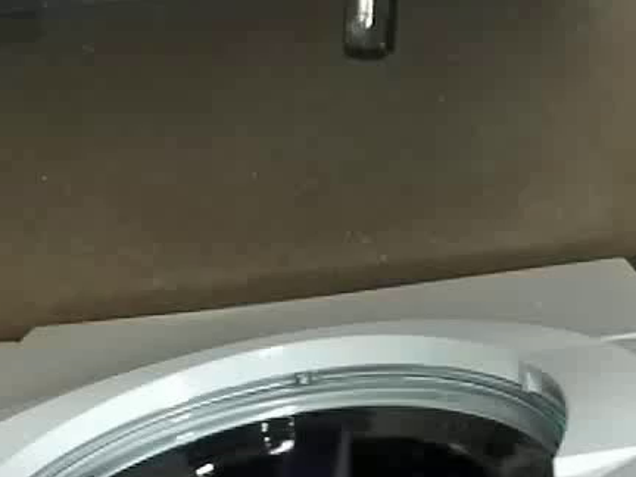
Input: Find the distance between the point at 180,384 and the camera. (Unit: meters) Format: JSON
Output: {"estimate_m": 0.825}
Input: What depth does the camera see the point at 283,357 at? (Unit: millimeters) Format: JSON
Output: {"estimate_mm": 856}
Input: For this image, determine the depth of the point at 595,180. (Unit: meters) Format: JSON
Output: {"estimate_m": 1.145}
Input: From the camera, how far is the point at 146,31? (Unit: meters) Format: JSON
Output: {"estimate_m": 1.126}
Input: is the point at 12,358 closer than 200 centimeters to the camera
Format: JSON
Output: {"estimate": true}
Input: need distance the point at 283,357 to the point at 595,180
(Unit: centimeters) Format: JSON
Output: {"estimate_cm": 46.2}
